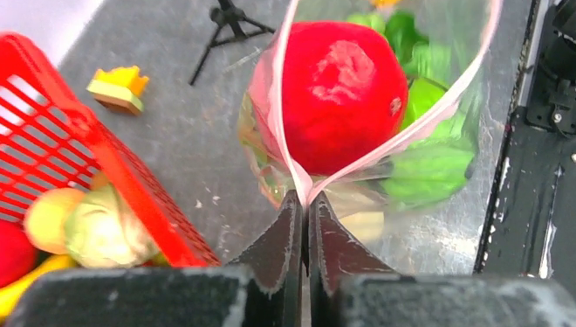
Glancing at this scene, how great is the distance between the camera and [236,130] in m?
0.546

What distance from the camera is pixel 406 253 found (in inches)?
17.48

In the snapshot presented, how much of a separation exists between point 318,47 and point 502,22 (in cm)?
50.2

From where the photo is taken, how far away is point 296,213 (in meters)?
0.115

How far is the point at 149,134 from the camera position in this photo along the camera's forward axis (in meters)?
0.572

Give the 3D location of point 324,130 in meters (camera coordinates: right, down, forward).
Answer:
(0.015, -0.013, 0.154)

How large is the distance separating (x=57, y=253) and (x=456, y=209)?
0.475m

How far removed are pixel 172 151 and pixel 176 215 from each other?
13.0 centimetres

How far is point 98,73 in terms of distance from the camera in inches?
23.22

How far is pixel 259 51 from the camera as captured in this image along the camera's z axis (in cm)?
58.7

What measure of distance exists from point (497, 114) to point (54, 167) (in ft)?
1.836

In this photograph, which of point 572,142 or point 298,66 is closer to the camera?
point 298,66

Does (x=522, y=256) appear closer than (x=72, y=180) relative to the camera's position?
Yes

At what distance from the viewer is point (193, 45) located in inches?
24.29

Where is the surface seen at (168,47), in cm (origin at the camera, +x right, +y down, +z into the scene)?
(-19.5, -19.1, 62.5)

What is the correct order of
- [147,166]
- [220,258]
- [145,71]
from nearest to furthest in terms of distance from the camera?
[220,258], [147,166], [145,71]

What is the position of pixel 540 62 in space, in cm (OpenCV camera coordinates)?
(33.7, -13.4, 47.5)

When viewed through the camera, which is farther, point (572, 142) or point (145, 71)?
point (145, 71)

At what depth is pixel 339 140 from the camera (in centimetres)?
15.6

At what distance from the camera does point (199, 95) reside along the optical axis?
579 millimetres

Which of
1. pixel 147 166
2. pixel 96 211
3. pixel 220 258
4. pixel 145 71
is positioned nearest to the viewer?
pixel 96 211

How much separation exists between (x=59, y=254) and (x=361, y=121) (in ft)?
1.454

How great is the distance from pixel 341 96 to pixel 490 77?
1.454ft
